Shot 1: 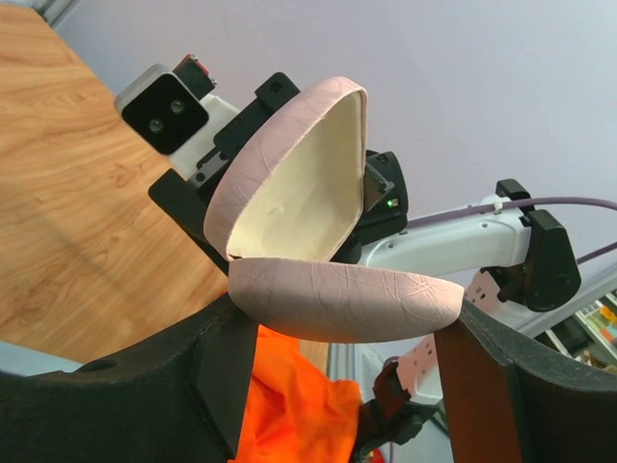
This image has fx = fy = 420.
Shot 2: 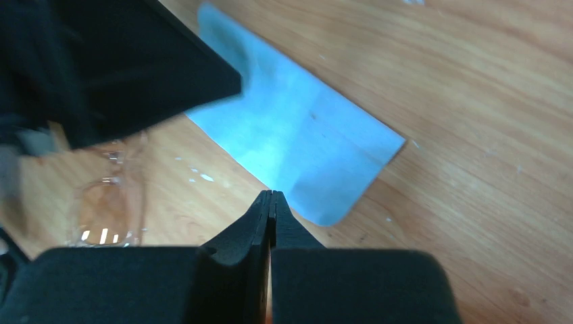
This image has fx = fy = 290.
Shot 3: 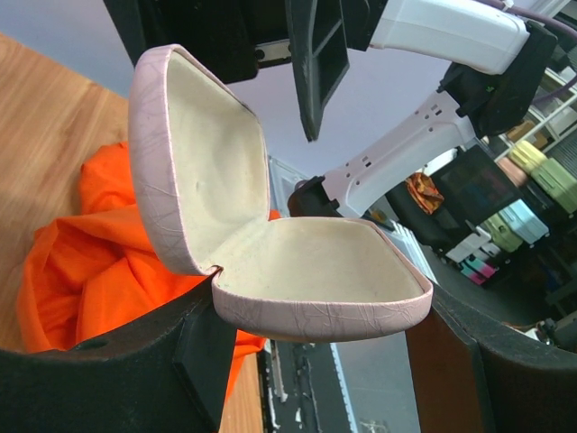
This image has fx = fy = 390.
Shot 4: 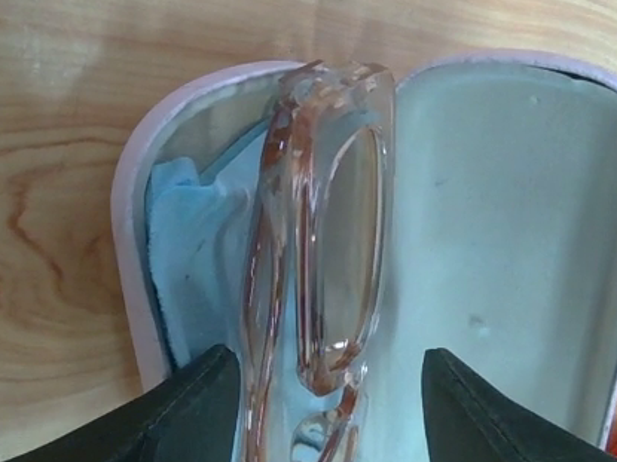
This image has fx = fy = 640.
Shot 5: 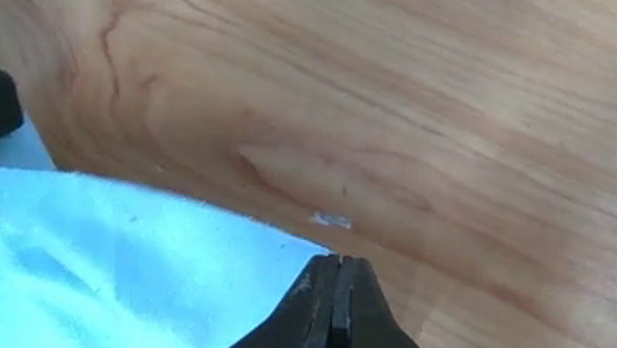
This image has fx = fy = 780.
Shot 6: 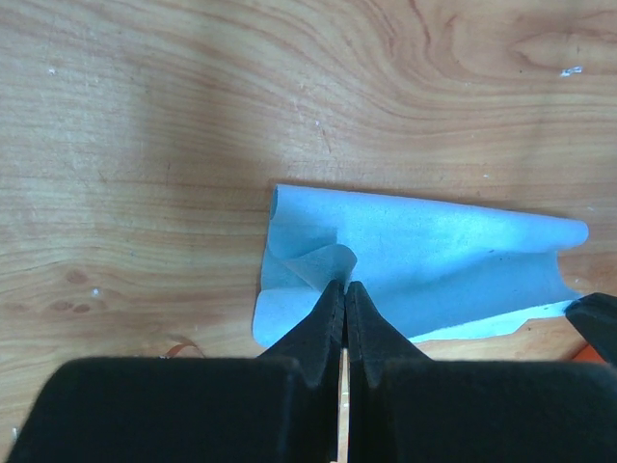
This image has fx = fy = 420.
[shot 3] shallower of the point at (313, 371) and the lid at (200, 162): The lid at (200, 162).
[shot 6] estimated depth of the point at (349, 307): 11.4 cm.
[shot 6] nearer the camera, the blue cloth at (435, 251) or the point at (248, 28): The point at (248, 28).
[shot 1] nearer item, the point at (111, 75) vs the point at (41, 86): The point at (41, 86).
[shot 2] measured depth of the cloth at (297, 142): 16.2 cm.
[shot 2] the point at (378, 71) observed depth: 14.1 cm.
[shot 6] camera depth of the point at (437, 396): 3.1 cm.
